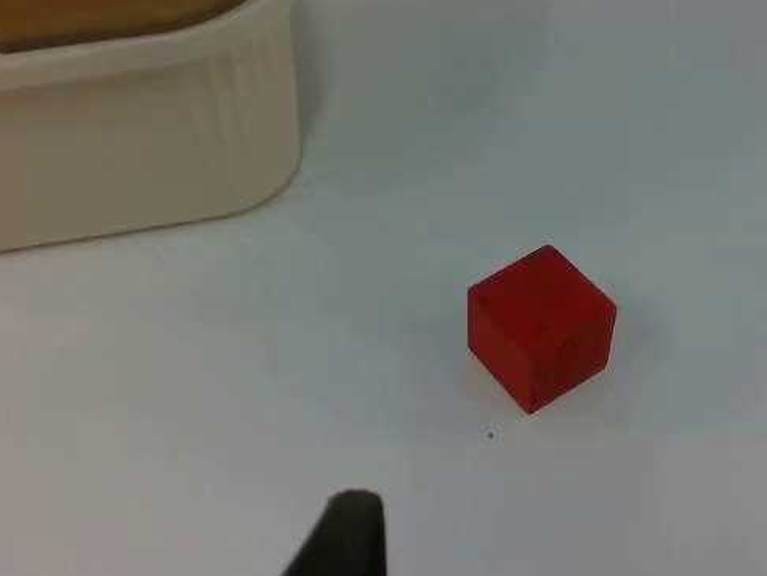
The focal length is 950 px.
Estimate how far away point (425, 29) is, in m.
0.659
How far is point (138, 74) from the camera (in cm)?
44.3
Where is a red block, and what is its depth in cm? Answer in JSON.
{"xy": [541, 327], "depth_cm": 42.7}
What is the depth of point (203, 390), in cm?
46.8
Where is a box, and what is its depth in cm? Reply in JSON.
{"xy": [98, 146], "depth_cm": 47.6}
